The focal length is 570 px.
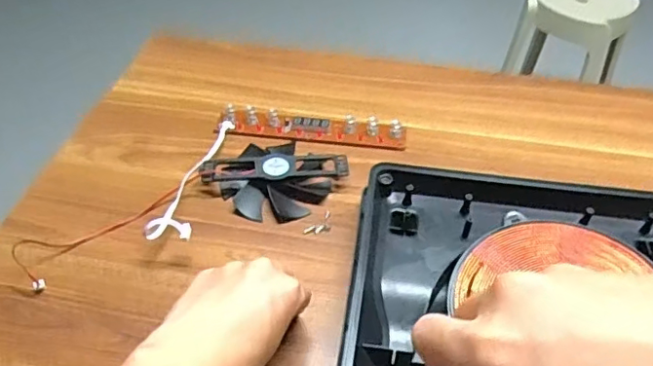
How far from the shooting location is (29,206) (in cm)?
52.5

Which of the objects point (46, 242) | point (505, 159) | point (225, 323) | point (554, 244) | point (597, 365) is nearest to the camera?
point (597, 365)

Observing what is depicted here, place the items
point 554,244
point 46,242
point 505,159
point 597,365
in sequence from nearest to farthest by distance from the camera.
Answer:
point 597,365
point 554,244
point 46,242
point 505,159

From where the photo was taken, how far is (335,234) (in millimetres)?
513

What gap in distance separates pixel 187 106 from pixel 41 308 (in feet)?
0.933

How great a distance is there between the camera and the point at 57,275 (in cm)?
47.2

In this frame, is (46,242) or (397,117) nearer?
(46,242)

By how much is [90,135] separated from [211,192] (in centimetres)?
16.4

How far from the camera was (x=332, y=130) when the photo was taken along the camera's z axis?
61.4 centimetres

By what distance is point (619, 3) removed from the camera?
1.498 meters

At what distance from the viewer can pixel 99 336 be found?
438 mm

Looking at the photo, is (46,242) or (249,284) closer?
(249,284)

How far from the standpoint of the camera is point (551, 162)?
1.942 feet

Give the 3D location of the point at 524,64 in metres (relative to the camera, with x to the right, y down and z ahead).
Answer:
(0.651, -0.389, 1.864)

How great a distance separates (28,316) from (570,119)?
1.893 feet

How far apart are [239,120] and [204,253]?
7.27 inches

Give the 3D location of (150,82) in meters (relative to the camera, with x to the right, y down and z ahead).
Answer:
(-0.215, -0.123, 0.694)

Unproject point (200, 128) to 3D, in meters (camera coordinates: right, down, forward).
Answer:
(-0.139, -0.059, 0.624)

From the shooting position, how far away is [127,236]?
506 millimetres

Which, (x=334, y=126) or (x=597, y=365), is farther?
(x=334, y=126)

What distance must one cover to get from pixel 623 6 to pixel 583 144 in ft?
3.608

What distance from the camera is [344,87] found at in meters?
0.694

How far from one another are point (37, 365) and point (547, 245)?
38.7 centimetres
